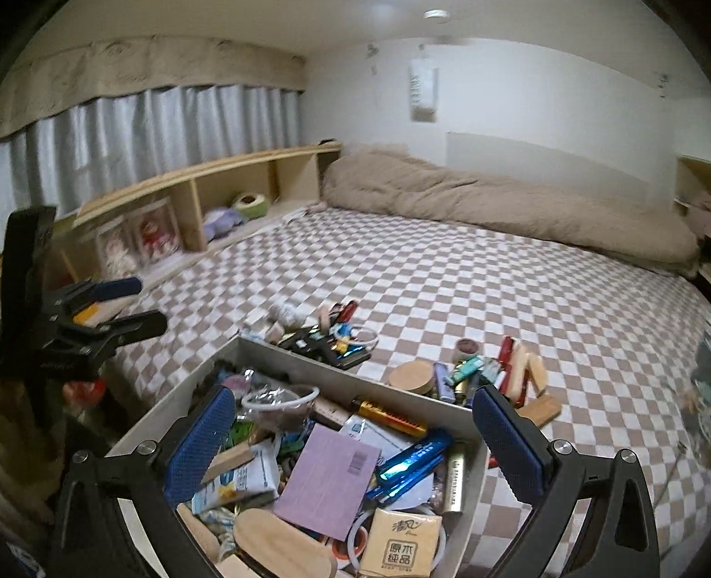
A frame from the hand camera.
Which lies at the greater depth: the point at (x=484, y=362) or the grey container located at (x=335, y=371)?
point at (x=484, y=362)
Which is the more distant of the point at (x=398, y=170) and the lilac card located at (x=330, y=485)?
point at (x=398, y=170)
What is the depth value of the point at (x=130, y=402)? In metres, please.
0.388
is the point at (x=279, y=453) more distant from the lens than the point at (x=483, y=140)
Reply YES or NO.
NO.
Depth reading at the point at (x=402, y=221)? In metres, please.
1.158
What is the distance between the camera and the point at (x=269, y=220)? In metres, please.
1.072
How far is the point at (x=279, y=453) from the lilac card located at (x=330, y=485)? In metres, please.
0.064
